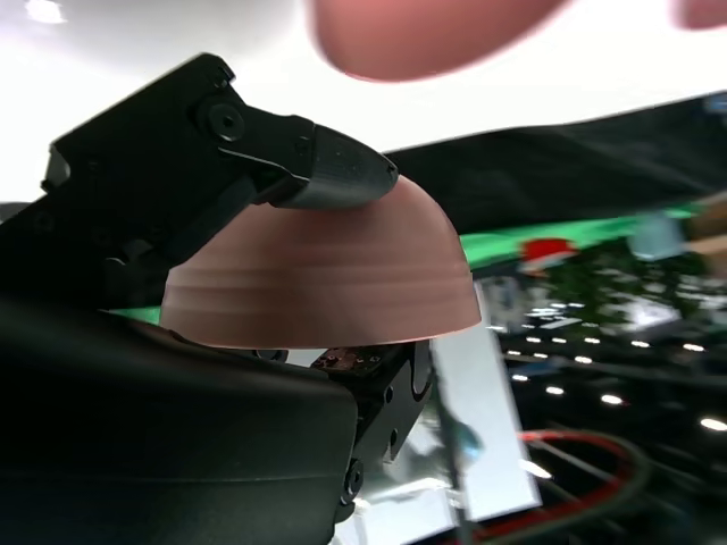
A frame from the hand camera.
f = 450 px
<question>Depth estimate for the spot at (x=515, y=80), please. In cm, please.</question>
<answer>42.0</answer>
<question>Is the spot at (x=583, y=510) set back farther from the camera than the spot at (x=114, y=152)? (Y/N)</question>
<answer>Y</answer>
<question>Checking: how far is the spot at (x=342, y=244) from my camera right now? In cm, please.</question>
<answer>12.5</answer>
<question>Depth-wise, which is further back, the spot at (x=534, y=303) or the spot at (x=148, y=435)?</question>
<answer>spot at (x=534, y=303)</answer>
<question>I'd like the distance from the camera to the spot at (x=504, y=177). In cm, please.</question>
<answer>83.4</answer>
